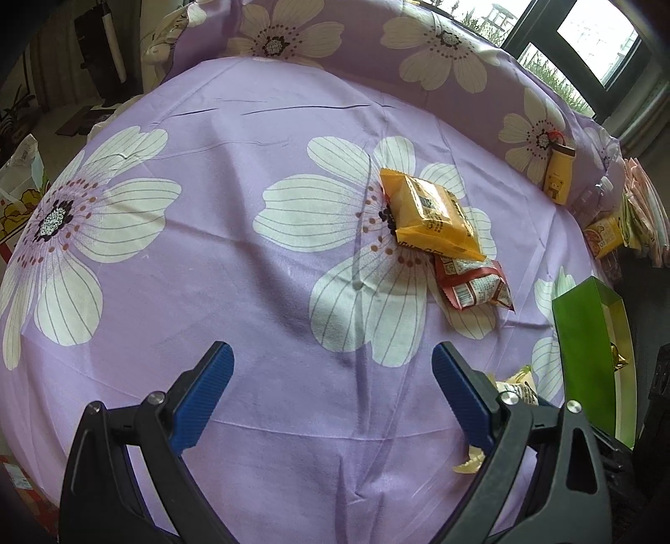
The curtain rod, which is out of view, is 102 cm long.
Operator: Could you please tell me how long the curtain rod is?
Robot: The curtain rod is 102 cm long.
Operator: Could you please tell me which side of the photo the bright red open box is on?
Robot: The open box is actually green, and it is on the right side.
Operator: Say the depth of the purple flowered sheet seen at <251, 301>. (Unit: millimetres) Answer in a sentence.
Robot: The camera sees the purple flowered sheet seen at <251, 301> at a depth of 149 millimetres.
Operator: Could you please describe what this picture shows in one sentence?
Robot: A gripper with two blue-padded fingers is held over a purple fabric with large white flowers, on which lie a few snack-like packets, with a green box, a yellow bottle and other items near the right edge and a window at the top right.
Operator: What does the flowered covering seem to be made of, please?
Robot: Fabric, by the look of it
